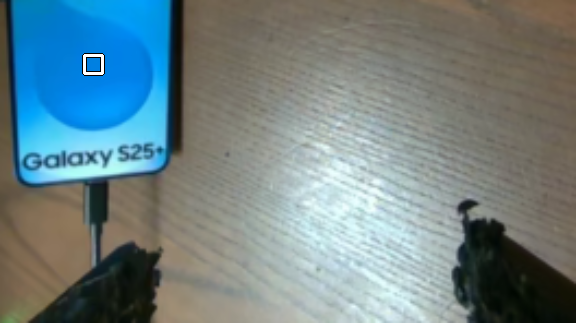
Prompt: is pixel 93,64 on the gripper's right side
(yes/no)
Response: no

